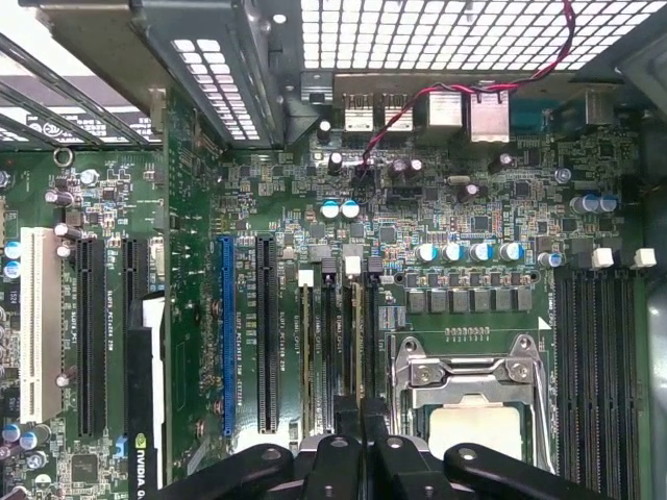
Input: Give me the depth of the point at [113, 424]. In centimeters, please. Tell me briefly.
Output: The camera is 19.2 centimetres from the point at [113, 424].
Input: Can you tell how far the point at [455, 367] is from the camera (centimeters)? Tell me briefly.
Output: About 19.4 centimetres from the camera.
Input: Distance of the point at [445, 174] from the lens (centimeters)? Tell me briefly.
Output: 20.1 centimetres from the camera.
